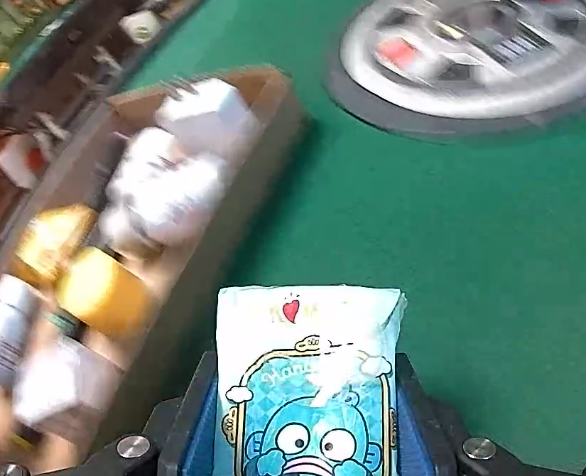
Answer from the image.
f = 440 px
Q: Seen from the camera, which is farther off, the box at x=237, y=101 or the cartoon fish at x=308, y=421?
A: It's the box.
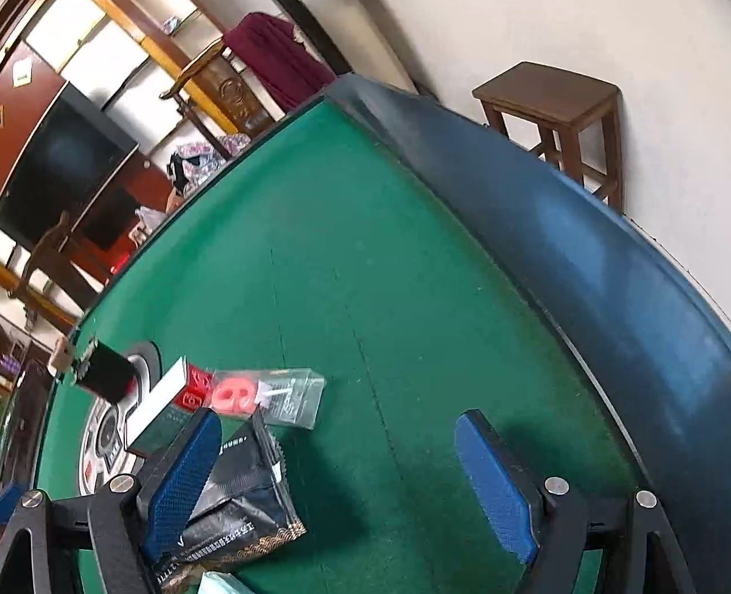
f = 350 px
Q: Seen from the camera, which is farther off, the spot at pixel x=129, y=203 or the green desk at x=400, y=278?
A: It's the spot at pixel x=129, y=203.
